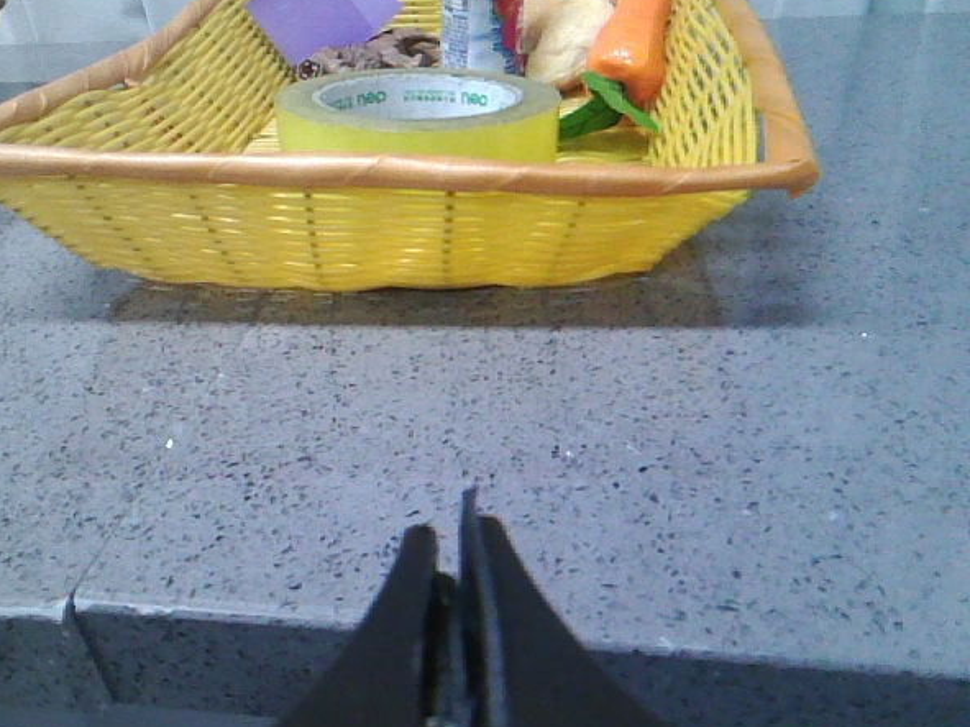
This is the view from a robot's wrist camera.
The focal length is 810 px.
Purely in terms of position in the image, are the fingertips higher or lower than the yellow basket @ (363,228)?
In the image, the fingertips appear lower than the yellow basket @ (363,228).
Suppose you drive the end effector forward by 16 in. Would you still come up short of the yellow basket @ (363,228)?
no
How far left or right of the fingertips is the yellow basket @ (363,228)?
Should be 3.0 cm left.
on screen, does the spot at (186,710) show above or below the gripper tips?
In the image, the spot at (186,710) is below the gripper tips.
